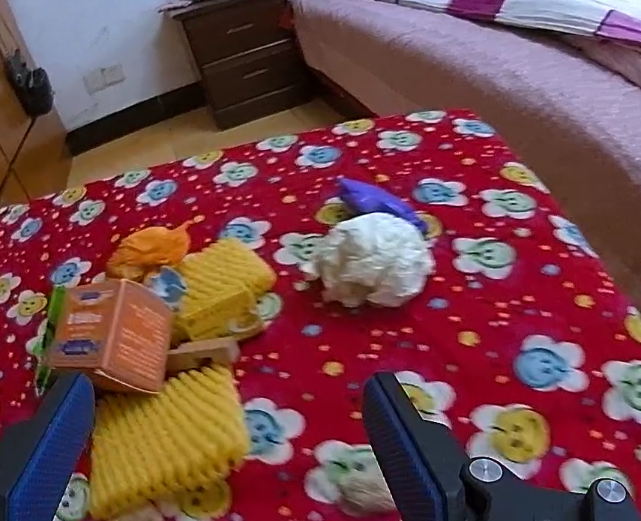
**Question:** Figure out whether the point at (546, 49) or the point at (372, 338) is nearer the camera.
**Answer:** The point at (372, 338)

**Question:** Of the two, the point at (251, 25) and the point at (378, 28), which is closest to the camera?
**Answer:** The point at (378, 28)

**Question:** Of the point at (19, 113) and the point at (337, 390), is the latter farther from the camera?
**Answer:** Nope

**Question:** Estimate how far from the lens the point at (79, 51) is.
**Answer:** 1634 millimeters

